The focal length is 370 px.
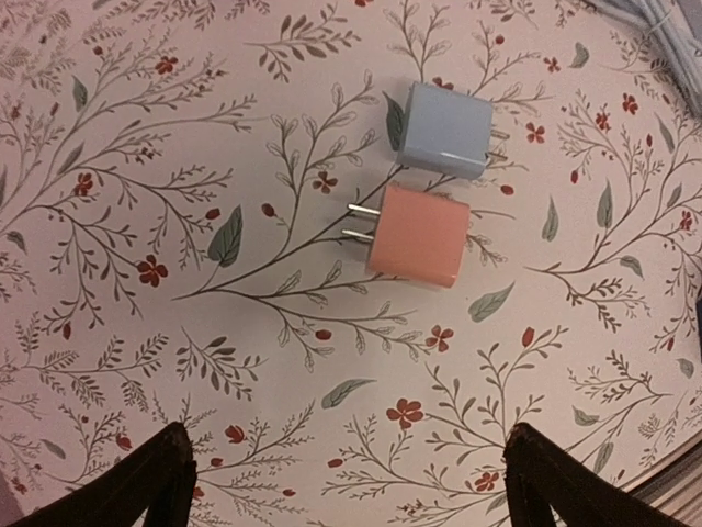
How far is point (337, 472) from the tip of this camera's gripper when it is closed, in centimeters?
12.5

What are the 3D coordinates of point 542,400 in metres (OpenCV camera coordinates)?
(0.119, 0.087, 0.196)

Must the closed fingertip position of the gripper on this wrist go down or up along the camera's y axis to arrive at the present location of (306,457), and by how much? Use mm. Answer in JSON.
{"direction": "down", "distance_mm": 62}

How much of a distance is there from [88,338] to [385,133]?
0.713ft

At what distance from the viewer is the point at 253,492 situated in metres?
0.194

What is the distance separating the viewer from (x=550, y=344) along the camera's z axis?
0.196 meters

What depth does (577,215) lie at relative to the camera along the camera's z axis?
0.643 feet

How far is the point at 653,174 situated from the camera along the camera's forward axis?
0.646 feet

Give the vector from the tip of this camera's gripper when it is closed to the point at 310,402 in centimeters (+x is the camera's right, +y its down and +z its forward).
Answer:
(-2.0, 2.7, 10.2)

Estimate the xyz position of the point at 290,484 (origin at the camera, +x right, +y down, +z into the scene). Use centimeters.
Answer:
(-3.4, 13.6, 19.4)

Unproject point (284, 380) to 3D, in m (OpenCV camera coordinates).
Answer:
(-0.034, 0.067, 0.194)

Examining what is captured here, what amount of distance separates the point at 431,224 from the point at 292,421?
0.129 meters

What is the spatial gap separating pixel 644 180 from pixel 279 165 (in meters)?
0.240

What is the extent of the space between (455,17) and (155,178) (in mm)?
207

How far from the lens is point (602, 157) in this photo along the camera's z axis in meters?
0.196

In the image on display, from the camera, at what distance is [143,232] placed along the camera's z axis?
19.3 cm

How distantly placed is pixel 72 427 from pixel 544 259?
32.4 cm

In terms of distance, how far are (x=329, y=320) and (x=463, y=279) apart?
75 millimetres

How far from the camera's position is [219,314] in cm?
19.3

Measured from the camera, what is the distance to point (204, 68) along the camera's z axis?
193 millimetres

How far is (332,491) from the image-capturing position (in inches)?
7.65

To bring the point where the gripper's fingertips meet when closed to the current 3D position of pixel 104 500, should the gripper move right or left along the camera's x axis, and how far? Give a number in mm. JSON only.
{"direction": "left", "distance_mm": 49}
